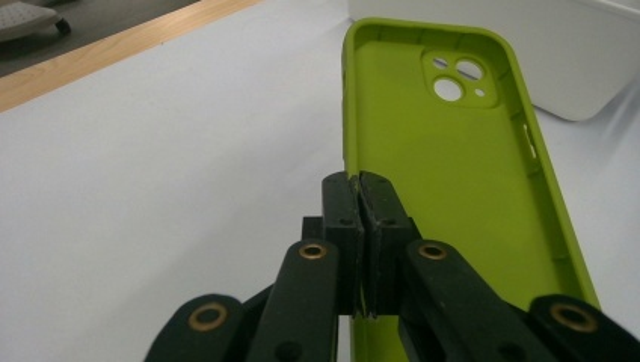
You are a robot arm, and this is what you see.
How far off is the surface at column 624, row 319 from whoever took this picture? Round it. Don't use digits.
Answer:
Eighteen centimetres
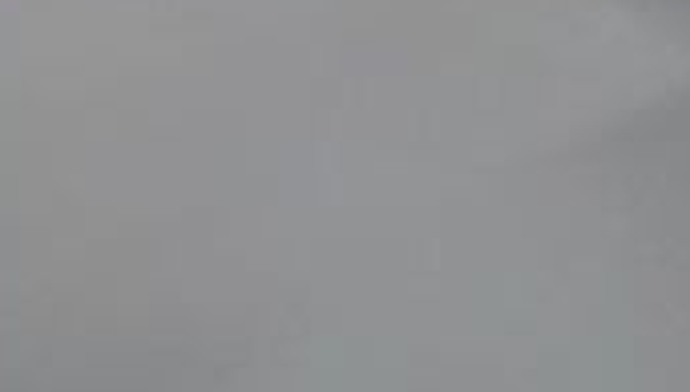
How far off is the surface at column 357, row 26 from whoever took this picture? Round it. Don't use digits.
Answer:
Thirty-five centimetres
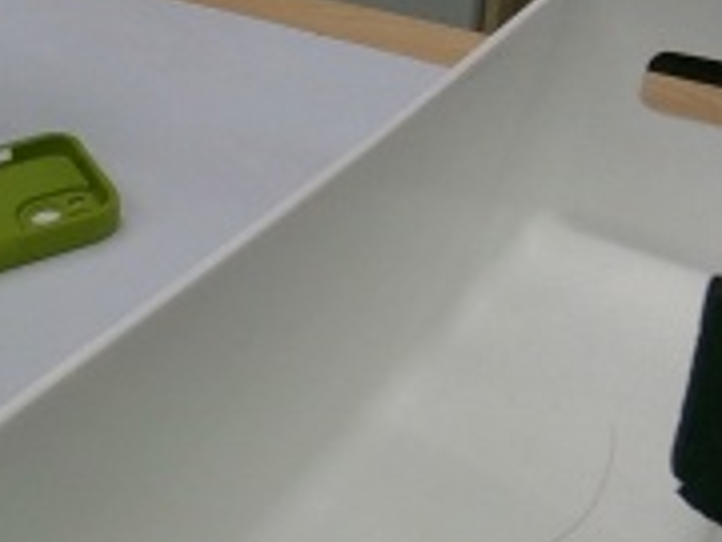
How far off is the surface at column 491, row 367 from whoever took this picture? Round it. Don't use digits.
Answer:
Twenty-eight centimetres
